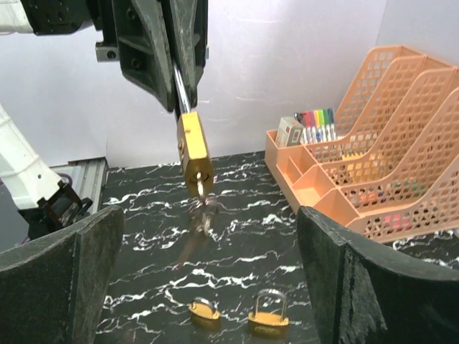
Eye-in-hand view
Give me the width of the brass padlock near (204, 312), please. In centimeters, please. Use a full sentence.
The brass padlock near (204, 312) measures 4.9 cm across.
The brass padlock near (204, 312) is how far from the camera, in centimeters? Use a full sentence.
The range from the camera to the brass padlock near (204, 312) is 45.5 cm.
